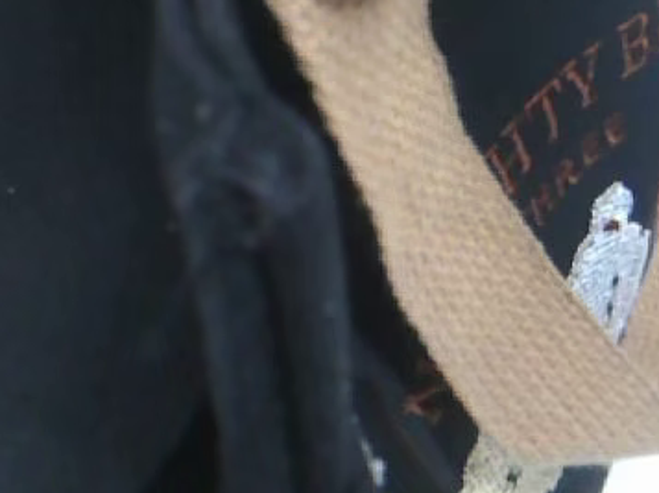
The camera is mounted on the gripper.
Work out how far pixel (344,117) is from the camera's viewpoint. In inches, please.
3.9 inches
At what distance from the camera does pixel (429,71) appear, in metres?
0.106 metres
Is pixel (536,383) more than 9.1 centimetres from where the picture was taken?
yes
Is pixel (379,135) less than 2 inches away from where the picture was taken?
no
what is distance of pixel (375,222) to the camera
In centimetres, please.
10.7 centimetres
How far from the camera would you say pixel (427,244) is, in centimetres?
11.5 centimetres
